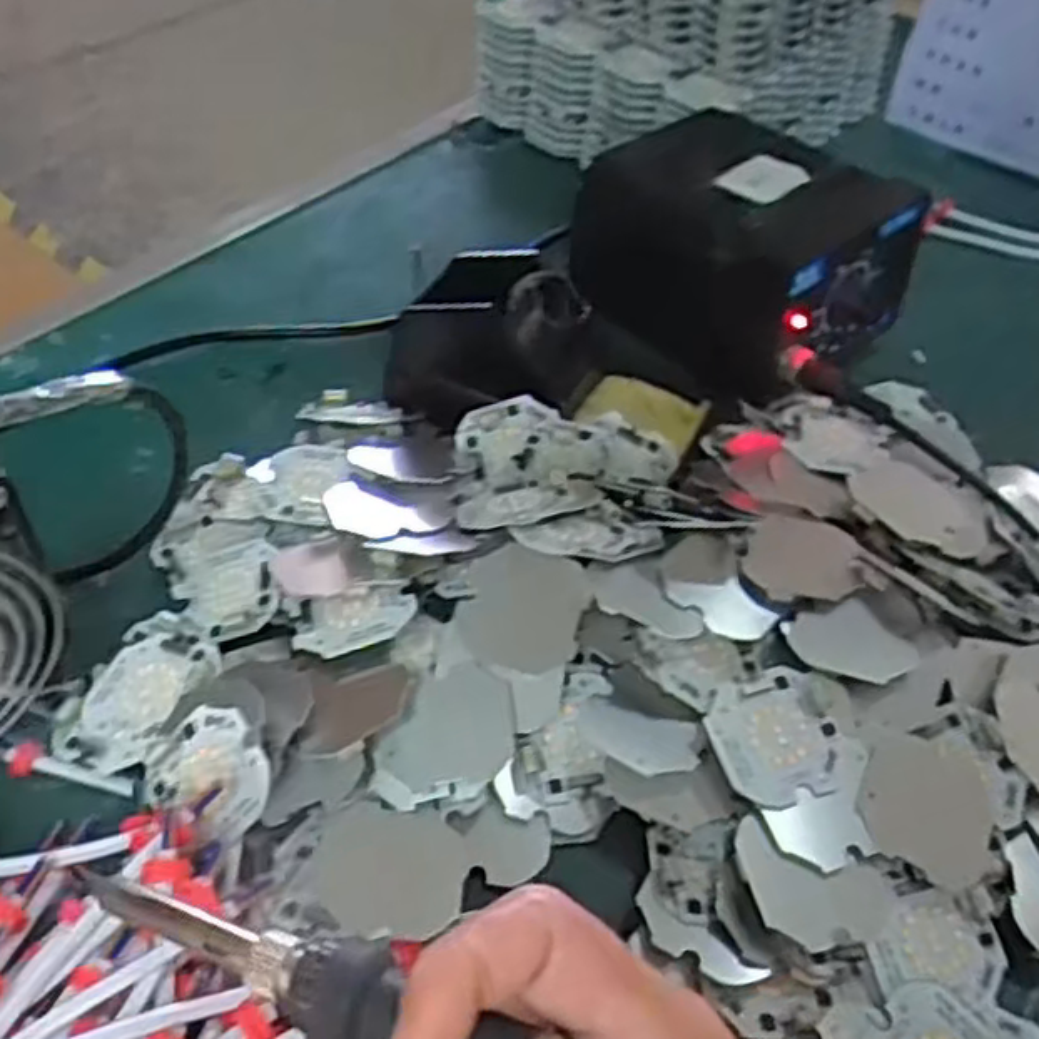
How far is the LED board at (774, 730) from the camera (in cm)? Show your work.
Opposite edges: (715, 754), (850, 705)
Actual size ≈ 5.1 cm
Apparent size = √((850 - 715)² + (754 - 705)²) = 144 px
Focal length ≈ 1080 px
Distance from the camera = focal length · actual size / apparent size = 1080 · 5.1 / 144 = 38.2 cm
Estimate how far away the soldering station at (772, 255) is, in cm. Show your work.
Opposite edges: (576, 197), (893, 322)
Actual size ≈ 17.8 cm
Apparent size = √((893 - 576)² + (322 - 197)²) = 341 px
Distance from the camera = focal length · actual size / apparent size = 1080 · 17.8 / 341 = 56.4 cm
